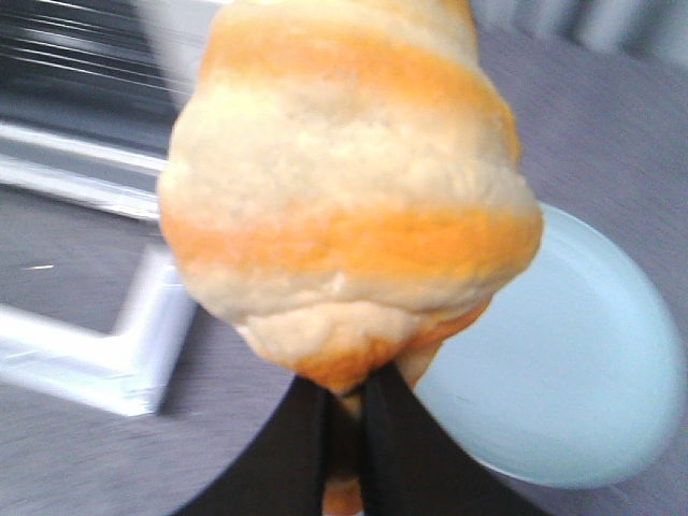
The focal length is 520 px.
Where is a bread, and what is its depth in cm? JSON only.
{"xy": [345, 194], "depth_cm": 8.6}
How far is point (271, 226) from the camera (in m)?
0.087
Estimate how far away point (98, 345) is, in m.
0.326
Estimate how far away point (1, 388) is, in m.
0.342
